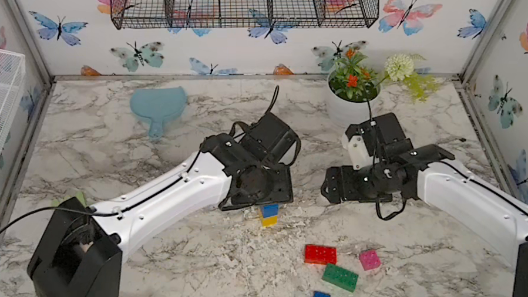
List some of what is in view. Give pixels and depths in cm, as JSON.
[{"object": "pink small lego brick", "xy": [370, 259], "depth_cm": 88.6}, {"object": "green lego brick", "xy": [345, 279], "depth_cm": 86.4}, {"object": "potted plant white pot", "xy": [353, 87], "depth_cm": 101.1}]
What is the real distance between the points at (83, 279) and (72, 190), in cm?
60.4
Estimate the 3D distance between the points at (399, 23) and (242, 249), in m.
0.699
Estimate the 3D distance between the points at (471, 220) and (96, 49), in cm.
99.4
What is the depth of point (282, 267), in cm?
89.7
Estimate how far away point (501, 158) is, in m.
1.124
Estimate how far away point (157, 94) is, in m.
1.198
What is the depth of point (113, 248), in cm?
45.2
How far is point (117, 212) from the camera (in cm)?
49.0
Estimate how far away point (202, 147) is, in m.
0.603
